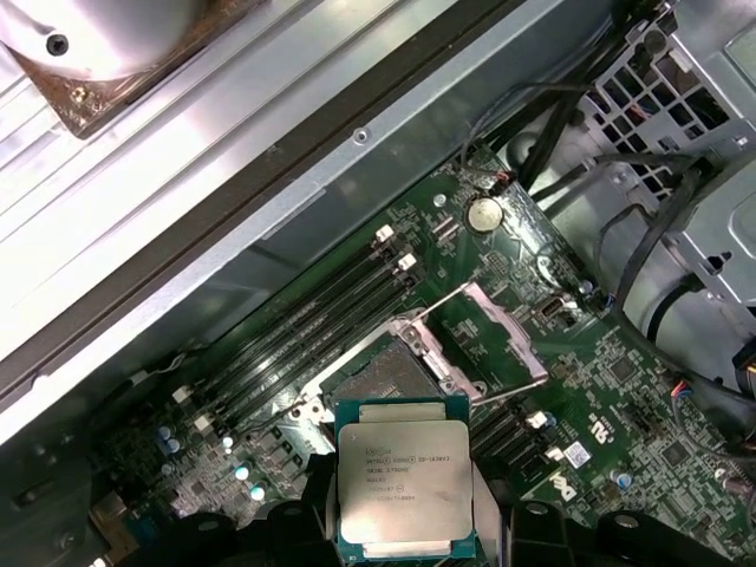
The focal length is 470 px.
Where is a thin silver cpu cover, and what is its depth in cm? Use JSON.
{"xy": [405, 471], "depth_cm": 14.4}
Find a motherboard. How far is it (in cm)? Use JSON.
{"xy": [457, 294], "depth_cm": 27.8}
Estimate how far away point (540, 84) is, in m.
0.25
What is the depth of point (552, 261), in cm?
27.9
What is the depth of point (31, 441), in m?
0.20
